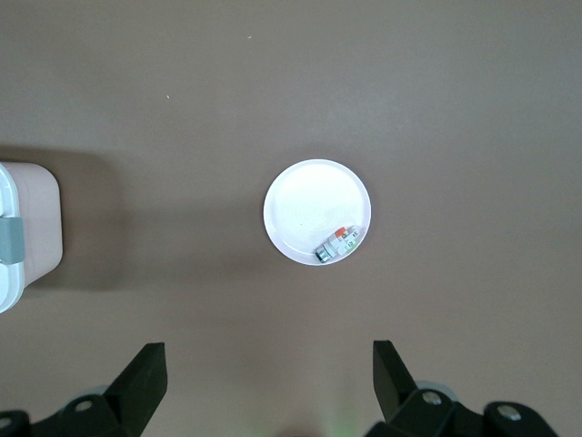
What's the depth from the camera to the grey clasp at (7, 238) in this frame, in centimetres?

47.7

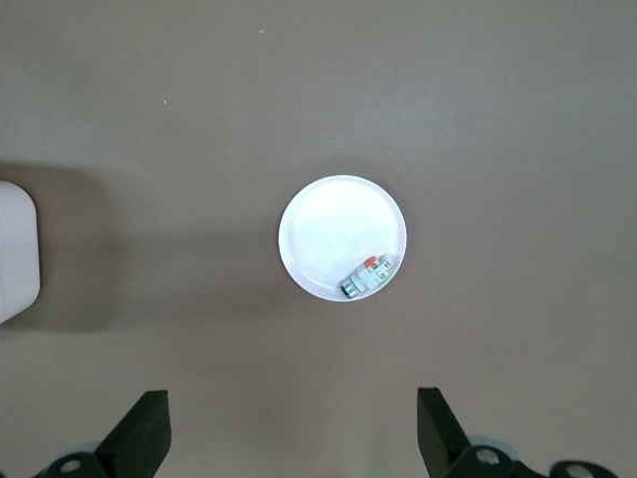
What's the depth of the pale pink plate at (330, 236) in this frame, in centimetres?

62.0

